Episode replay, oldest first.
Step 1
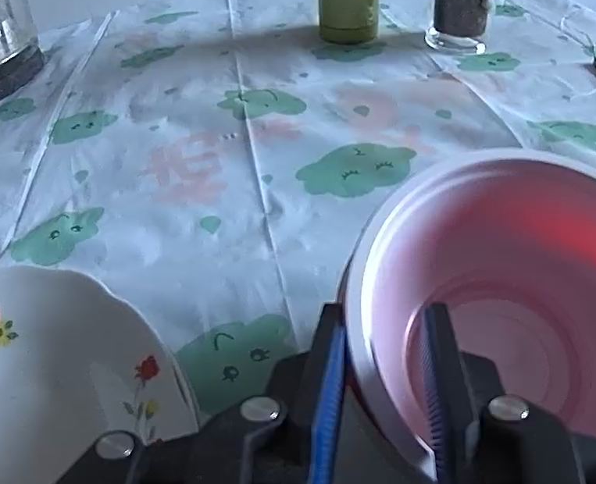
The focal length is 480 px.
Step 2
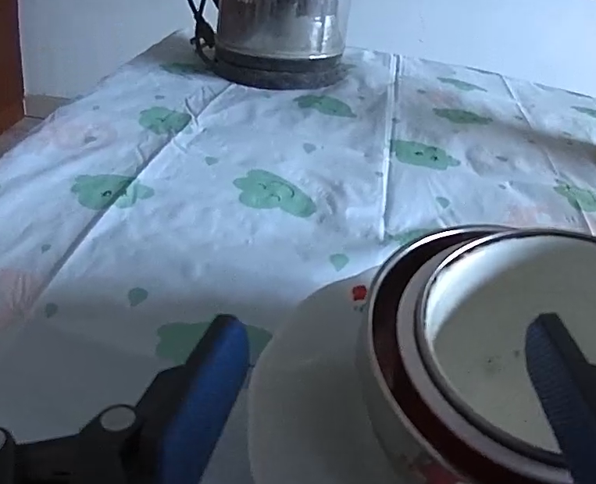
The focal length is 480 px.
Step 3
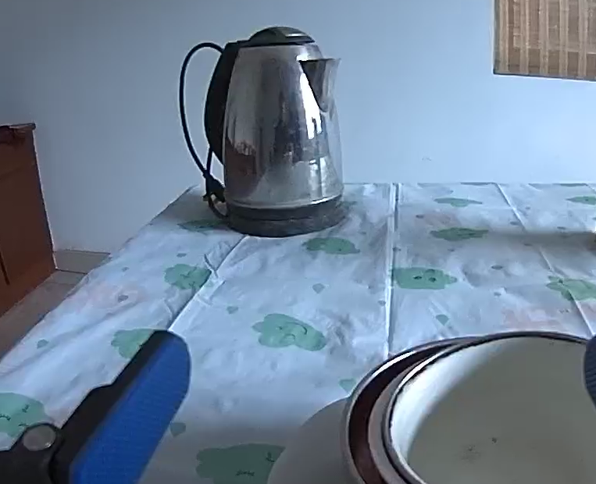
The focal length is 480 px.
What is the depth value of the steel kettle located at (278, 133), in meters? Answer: 0.563m
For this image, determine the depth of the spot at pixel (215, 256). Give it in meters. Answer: 0.527m
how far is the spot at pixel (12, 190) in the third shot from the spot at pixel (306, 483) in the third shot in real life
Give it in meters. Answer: 2.284m
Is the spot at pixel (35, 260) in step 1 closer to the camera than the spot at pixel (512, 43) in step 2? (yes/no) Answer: Yes
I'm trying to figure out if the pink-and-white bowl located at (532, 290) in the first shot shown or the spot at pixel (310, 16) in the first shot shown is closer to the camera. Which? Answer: The pink-and-white bowl located at (532, 290) in the first shot shown
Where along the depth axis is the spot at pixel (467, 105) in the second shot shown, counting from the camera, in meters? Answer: 0.523m
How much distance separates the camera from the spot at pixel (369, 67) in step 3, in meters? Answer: 1.683m
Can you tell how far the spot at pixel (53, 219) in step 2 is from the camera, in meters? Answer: 0.292m
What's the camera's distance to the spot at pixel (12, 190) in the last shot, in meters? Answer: 1.985m
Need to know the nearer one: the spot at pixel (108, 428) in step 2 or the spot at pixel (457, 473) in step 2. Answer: The spot at pixel (108, 428) in step 2
